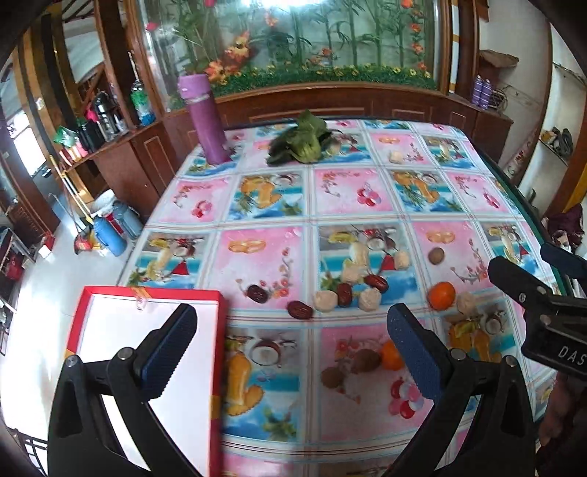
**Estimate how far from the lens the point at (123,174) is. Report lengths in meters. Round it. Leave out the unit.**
1.19

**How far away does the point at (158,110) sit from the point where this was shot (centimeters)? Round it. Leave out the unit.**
105

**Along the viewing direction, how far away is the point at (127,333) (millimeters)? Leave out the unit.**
220

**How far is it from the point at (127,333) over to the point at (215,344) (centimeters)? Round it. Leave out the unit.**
14

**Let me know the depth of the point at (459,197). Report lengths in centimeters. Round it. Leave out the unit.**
34

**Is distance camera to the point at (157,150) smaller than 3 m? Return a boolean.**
True

